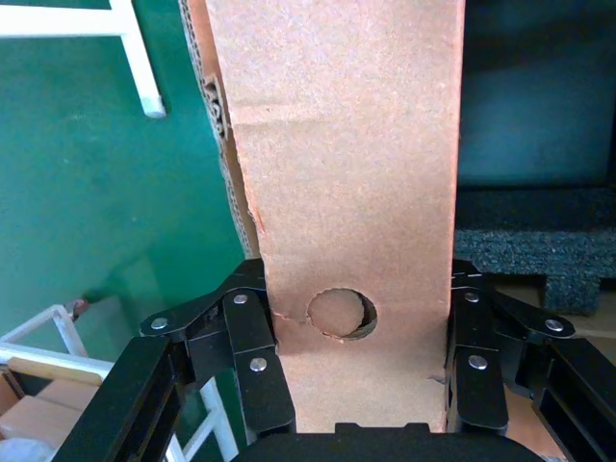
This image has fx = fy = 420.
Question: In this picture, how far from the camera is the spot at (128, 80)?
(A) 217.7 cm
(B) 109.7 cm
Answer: B

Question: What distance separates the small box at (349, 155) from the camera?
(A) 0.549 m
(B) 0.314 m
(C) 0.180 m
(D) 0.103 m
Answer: D

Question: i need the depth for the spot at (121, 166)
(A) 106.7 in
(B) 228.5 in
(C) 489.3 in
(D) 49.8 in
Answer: D

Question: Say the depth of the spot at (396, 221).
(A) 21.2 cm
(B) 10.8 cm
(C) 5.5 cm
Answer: B

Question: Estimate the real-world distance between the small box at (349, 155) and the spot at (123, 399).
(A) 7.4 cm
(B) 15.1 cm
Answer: A

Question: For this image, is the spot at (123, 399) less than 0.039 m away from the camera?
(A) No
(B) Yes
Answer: A

